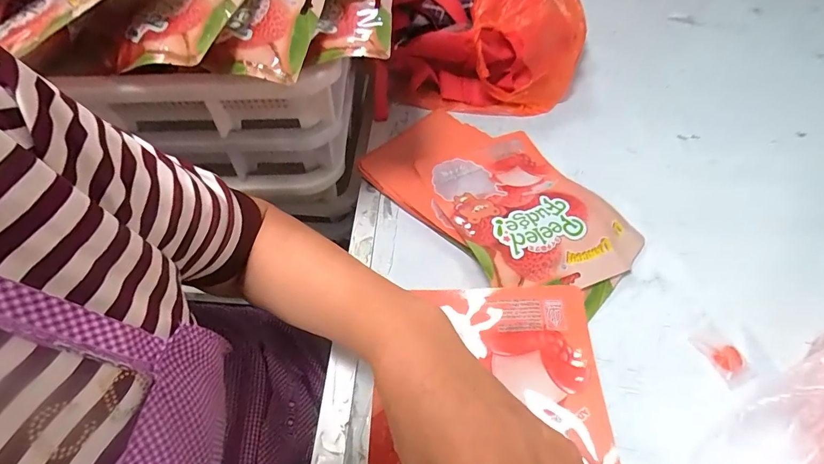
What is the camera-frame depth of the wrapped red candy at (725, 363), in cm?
35.9
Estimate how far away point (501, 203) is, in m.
0.432
